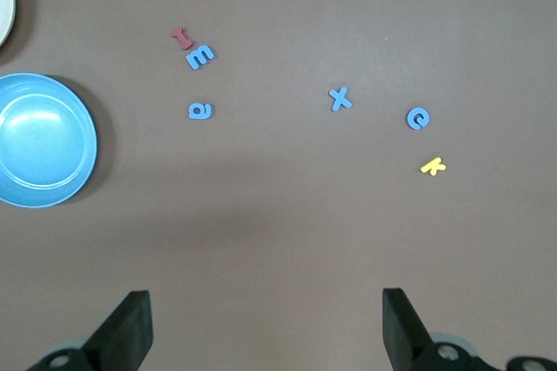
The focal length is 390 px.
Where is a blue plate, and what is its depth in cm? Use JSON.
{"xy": [31, 129], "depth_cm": 58.0}
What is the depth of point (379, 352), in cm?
63.0
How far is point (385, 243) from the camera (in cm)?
60.6
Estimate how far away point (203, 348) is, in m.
0.631
